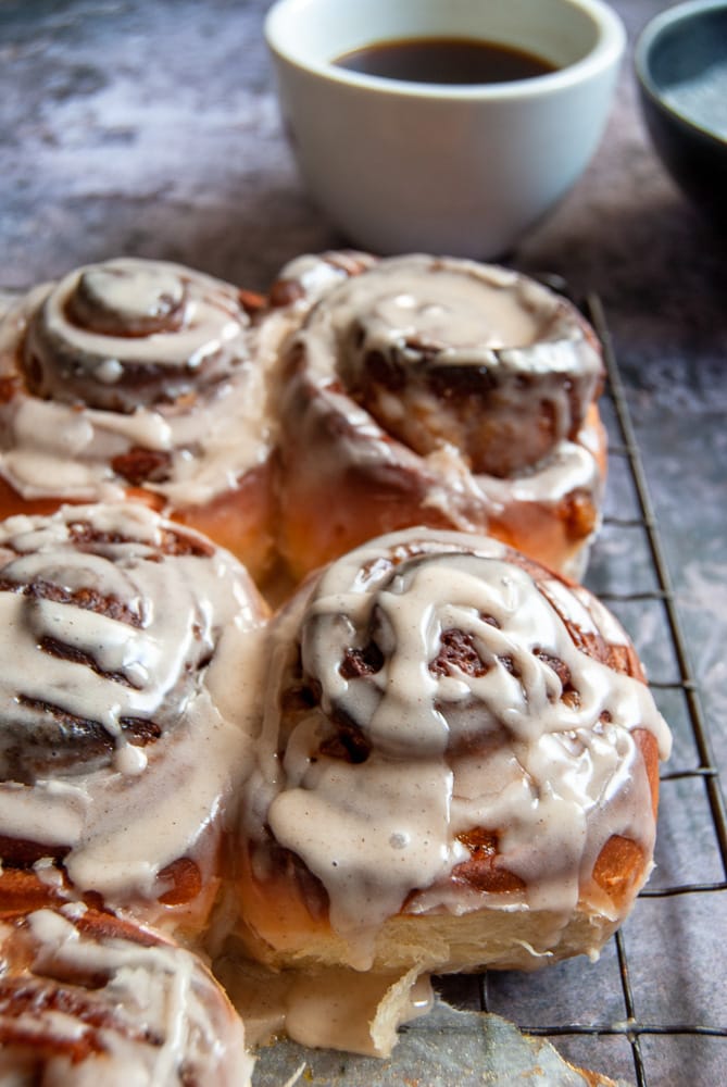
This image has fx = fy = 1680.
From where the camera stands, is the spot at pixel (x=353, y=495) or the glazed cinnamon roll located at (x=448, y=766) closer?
The glazed cinnamon roll located at (x=448, y=766)
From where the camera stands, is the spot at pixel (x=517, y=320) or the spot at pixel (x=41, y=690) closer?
The spot at pixel (x=41, y=690)
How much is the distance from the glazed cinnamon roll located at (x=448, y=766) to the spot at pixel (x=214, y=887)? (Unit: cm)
5.2 cm
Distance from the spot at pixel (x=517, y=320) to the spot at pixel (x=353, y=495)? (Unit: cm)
6.5 cm
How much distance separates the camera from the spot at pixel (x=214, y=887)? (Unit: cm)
33.3 cm
